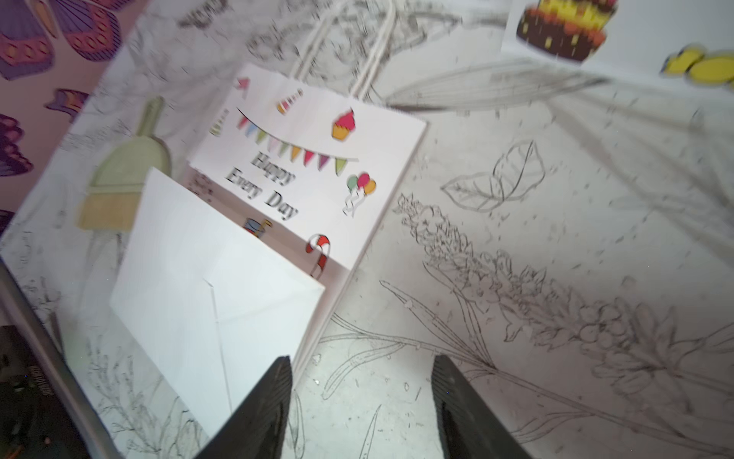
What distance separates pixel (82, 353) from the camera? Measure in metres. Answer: 0.256 m
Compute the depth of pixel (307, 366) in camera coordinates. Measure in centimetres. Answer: 18.5 cm
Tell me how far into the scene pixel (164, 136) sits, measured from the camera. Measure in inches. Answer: 11.8 in
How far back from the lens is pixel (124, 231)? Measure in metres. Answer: 0.280 m
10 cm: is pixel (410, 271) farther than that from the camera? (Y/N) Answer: Y
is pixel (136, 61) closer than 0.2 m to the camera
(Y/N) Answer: N
